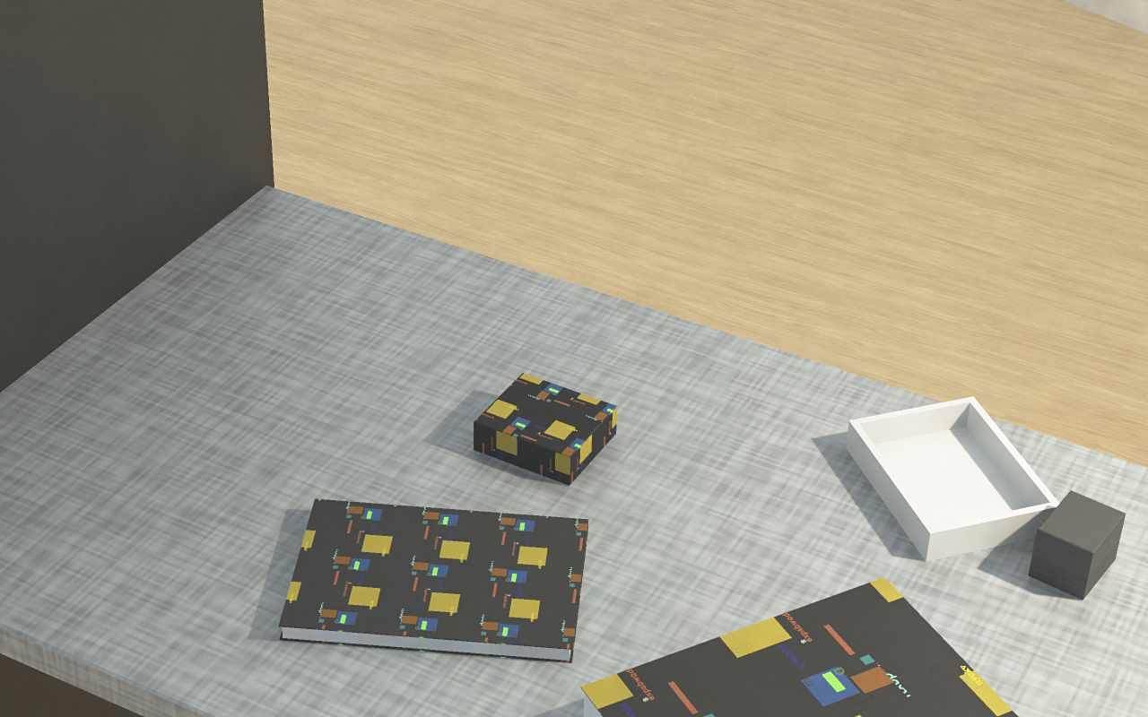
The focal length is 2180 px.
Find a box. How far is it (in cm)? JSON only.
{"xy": [545, 428], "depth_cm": 163.7}
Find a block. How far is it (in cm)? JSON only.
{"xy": [1076, 544], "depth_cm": 151.9}
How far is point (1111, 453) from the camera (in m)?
3.099
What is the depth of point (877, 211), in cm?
361.4
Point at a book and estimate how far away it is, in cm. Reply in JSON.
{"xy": [438, 581], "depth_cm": 151.7}
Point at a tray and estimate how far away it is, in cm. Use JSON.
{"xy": [950, 478], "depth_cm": 164.2}
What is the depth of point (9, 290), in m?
1.674
